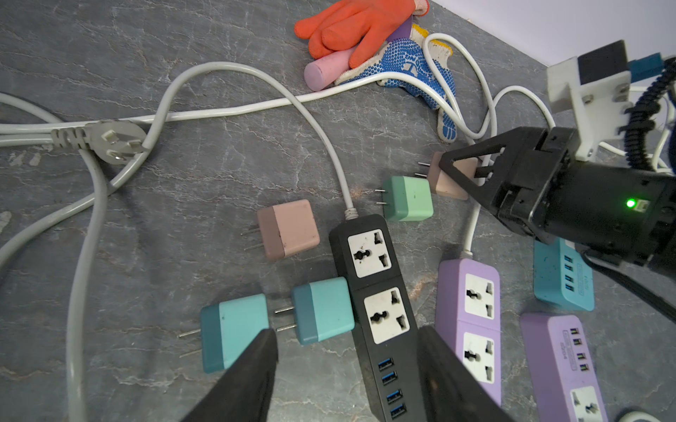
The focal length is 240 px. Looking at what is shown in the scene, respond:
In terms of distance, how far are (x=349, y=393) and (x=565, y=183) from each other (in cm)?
23.0

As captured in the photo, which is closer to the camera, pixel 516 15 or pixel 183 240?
pixel 183 240

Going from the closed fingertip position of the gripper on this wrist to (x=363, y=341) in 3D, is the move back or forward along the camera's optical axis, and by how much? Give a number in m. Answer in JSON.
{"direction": "forward", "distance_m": 0.098}

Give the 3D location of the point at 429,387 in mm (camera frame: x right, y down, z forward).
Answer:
(30, 59, 83)

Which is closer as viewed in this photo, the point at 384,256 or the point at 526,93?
the point at 384,256

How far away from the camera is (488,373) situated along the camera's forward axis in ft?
0.698

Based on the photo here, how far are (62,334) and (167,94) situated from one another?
18.3 centimetres

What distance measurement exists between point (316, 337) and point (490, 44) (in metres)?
0.505

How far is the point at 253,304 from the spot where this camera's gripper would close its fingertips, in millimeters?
110

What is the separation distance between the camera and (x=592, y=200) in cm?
16.1

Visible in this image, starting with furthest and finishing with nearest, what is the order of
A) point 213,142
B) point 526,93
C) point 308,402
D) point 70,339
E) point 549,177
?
point 526,93
point 213,142
point 308,402
point 549,177
point 70,339

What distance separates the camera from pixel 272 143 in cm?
24.7

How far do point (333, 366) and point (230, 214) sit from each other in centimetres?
15.5

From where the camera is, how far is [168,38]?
24.8cm

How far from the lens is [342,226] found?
8.28 inches

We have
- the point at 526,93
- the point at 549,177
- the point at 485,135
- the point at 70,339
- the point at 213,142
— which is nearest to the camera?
the point at 70,339

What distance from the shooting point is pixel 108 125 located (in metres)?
0.181

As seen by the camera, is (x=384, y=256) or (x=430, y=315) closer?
(x=384, y=256)

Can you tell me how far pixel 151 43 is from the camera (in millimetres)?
241

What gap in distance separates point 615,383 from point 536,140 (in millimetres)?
321

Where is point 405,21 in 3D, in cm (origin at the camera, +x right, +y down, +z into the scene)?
(8.7, -24.2, 33.0)

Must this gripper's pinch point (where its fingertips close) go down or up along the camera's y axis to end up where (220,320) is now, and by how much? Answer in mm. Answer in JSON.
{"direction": "down", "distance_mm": 24}

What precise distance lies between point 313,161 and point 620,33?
572 millimetres

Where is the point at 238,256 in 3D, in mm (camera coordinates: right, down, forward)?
(-91, 41, 209)

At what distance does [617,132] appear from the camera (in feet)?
0.573

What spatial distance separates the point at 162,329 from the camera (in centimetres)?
18.0

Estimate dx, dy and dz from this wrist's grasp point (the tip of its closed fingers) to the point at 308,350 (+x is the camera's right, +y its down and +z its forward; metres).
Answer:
(-0.029, 0.064, 0.109)
